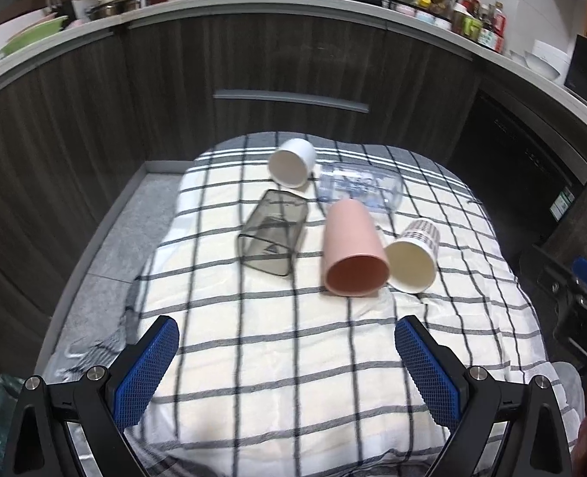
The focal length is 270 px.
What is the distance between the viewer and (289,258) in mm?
329

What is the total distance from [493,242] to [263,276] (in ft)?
1.376

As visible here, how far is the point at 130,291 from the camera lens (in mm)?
270

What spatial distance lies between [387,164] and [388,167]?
0.011 m

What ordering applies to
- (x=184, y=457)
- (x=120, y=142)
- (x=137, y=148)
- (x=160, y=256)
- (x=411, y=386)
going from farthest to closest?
1. (x=137, y=148)
2. (x=120, y=142)
3. (x=160, y=256)
4. (x=411, y=386)
5. (x=184, y=457)

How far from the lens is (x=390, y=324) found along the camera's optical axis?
0.279 meters

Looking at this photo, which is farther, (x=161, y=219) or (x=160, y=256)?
(x=161, y=219)

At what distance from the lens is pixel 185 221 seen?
35.5cm

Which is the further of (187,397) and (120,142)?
(120,142)

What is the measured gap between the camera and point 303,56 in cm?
75.9

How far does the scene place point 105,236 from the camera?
885 millimetres

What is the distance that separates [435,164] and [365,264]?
405 millimetres

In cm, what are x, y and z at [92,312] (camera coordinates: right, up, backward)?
(-69.5, -25.6, -69.7)

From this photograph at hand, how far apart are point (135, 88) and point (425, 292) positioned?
3.907ft

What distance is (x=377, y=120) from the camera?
924 mm

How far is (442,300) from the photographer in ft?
1.005

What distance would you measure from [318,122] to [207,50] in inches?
20.08

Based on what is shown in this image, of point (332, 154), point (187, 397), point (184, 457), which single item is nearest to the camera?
point (184, 457)

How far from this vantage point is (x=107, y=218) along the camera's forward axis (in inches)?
34.71

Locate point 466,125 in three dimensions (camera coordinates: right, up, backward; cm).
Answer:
(68.9, 44.9, -81.9)

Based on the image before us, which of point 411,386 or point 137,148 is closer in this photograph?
point 411,386

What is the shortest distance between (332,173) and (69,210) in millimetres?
834

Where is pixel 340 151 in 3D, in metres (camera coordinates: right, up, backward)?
(0.096, 0.178, -0.518)
